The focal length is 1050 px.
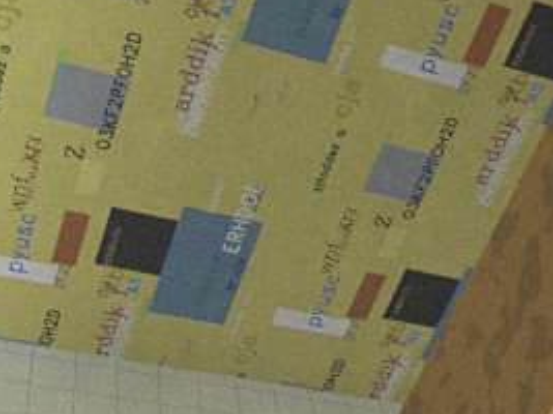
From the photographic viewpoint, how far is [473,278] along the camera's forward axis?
12.6 centimetres

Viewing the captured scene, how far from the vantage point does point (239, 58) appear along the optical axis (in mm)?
992

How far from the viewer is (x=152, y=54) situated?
3.212ft

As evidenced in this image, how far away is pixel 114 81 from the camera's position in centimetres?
98.9

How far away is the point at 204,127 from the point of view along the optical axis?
3.367 feet

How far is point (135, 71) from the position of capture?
0.99 meters

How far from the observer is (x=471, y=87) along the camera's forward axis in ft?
3.41

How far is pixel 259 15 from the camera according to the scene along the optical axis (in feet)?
3.18
